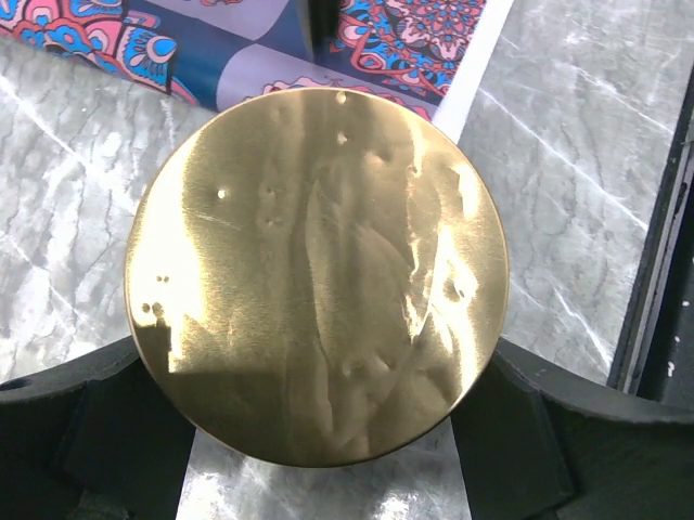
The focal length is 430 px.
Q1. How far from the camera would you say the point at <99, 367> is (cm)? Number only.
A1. 8.5

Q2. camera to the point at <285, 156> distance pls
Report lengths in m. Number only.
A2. 0.092

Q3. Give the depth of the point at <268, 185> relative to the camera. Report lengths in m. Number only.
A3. 0.090

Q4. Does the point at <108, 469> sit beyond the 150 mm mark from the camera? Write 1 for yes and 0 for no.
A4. 0

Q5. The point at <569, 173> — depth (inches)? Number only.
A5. 6.4

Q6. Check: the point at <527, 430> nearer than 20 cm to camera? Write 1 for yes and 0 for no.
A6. 1

